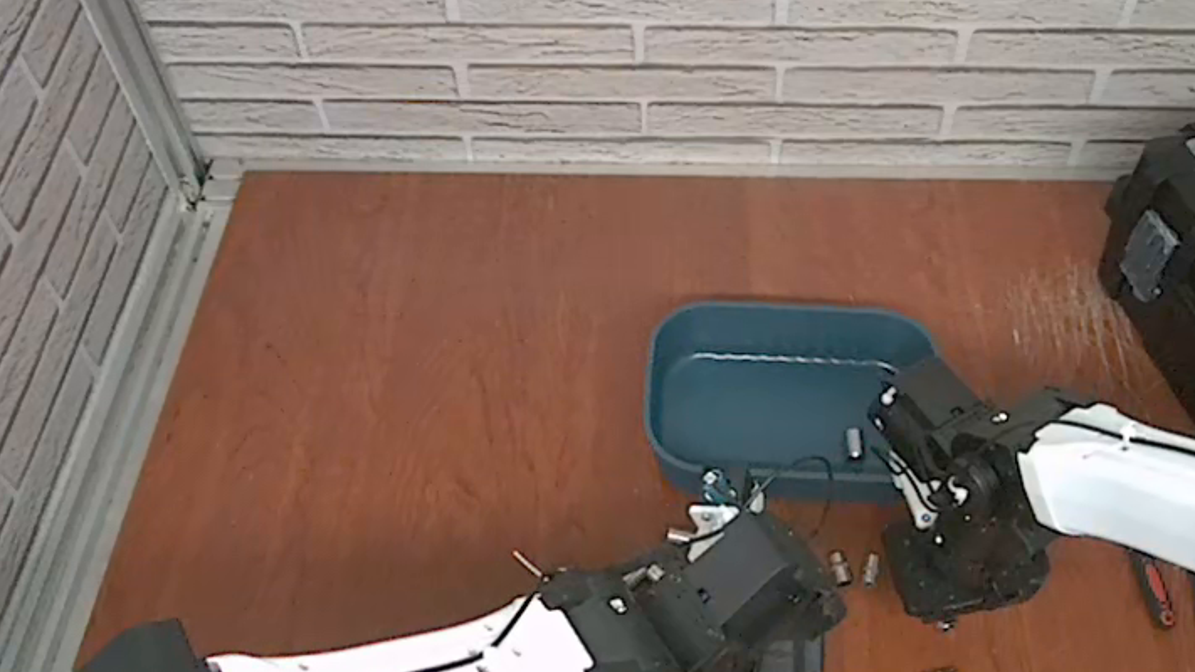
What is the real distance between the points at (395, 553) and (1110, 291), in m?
0.674
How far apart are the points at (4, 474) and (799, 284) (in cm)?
68.5
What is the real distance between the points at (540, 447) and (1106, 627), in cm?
48.1
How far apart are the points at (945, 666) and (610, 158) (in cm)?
61.2
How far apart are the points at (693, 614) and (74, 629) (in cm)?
57.1
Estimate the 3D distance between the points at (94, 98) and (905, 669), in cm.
85.6
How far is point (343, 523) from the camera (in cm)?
98.7
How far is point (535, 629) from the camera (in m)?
0.576
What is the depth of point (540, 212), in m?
1.202
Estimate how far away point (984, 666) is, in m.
0.914
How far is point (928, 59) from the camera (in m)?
1.170
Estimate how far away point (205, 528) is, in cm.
97.7
